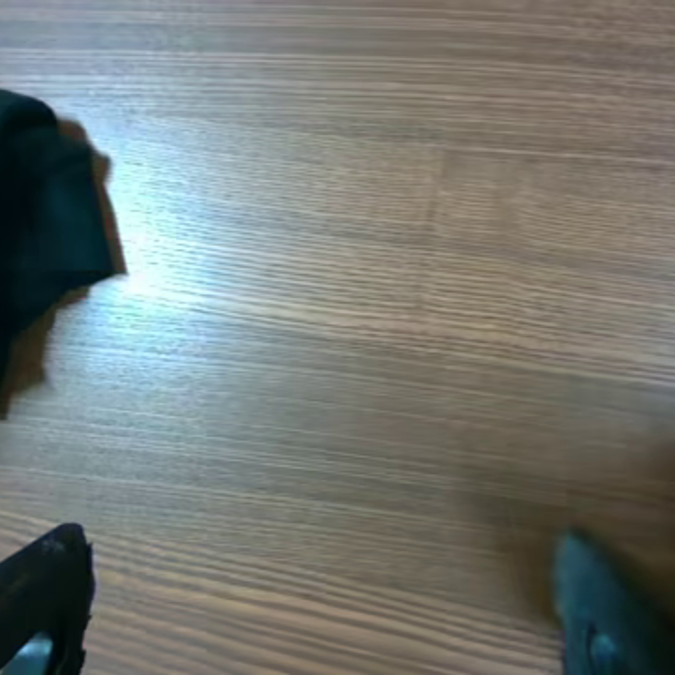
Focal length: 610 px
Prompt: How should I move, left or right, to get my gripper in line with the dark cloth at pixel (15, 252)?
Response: With respect to the fingers, the dark cloth at pixel (15, 252) is located on the left.

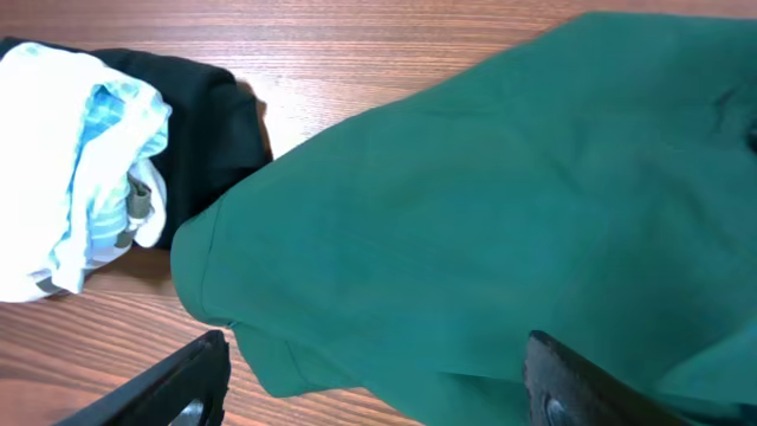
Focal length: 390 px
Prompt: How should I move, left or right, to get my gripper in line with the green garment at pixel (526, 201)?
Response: With respect to the fingers, the green garment at pixel (526, 201) is located on the right.

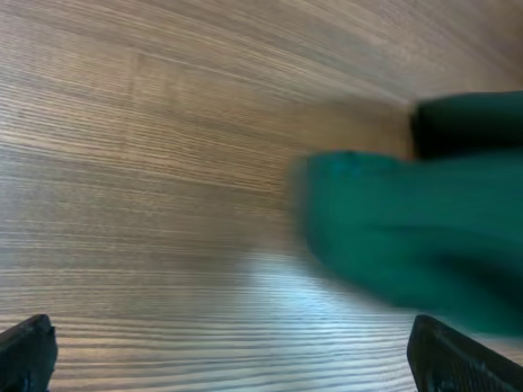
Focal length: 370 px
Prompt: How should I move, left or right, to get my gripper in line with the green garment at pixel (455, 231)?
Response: With respect to the fingers, the green garment at pixel (455, 231) is located on the right.

